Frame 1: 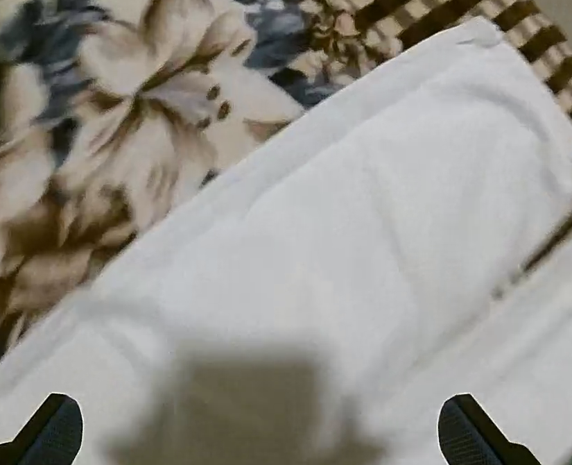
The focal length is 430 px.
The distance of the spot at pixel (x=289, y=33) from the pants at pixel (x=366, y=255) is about 97 millimetres.
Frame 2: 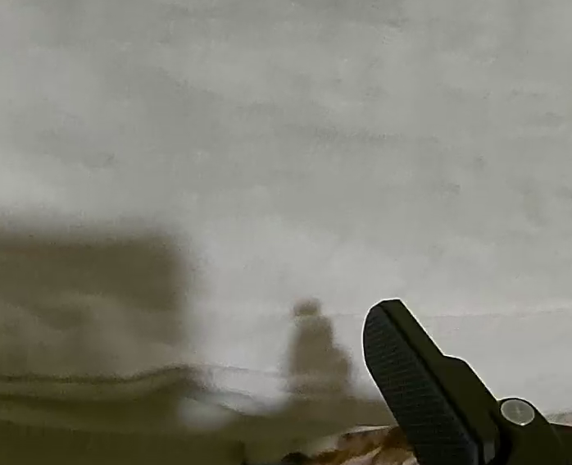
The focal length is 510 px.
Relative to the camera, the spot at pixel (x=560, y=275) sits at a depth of 178 millimetres.
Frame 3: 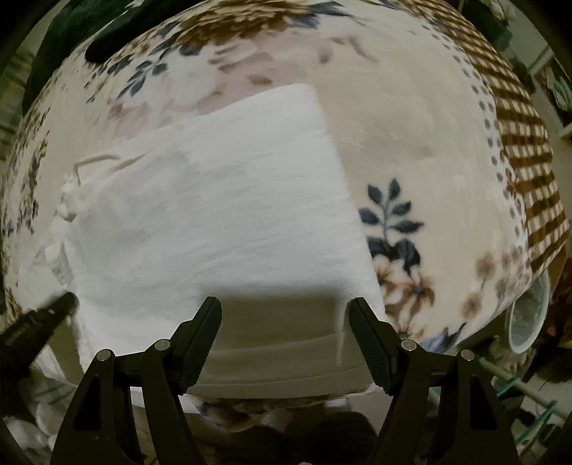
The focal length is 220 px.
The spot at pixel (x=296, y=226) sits 130 millimetres from the camera.
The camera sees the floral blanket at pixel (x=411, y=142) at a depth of 136 millimetres.
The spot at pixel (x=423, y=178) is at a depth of 137 millimetres.
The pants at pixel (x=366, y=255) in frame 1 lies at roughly 153 millimetres from the camera.
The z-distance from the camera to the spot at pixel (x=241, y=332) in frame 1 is 150 millimetres.
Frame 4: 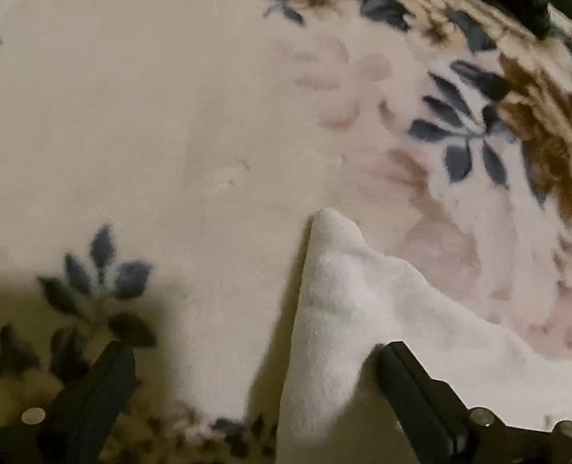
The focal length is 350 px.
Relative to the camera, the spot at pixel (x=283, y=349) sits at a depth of 135 millimetres.
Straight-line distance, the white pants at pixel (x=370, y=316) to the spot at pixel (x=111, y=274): 102 millimetres.
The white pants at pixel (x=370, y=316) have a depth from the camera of 123 millimetres.
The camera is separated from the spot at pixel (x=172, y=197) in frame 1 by 156 millimetres.
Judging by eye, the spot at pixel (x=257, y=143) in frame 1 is 159 millimetres from the camera.
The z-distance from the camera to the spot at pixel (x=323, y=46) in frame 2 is 152 millimetres.
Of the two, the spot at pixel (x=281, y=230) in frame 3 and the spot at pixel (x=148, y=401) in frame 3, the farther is the spot at pixel (x=281, y=230) in frame 3.
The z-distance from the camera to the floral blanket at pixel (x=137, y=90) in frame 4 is 137 millimetres.
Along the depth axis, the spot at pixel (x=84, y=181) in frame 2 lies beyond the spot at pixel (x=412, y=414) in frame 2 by 55 millimetres.
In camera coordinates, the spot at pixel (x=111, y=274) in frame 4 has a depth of 125 millimetres.
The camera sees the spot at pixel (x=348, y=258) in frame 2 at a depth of 169 millimetres.
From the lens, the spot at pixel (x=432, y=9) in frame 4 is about 198 millimetres away.
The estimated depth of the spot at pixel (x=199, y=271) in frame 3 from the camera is 143 millimetres.
